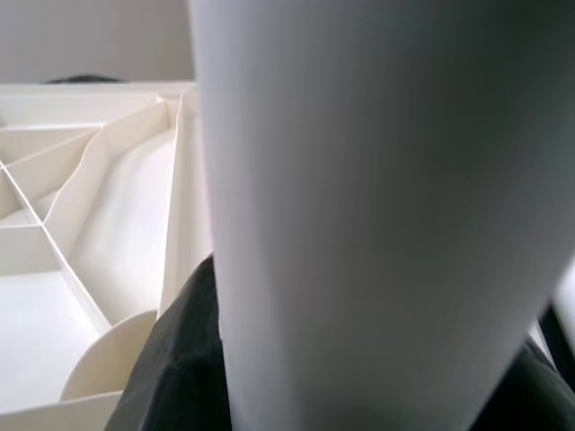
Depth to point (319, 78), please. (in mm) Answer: 43 millimeters.
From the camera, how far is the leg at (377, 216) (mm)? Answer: 47 millimeters.
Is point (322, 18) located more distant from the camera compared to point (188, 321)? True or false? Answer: False.
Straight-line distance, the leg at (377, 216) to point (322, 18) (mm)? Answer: 24 millimeters.
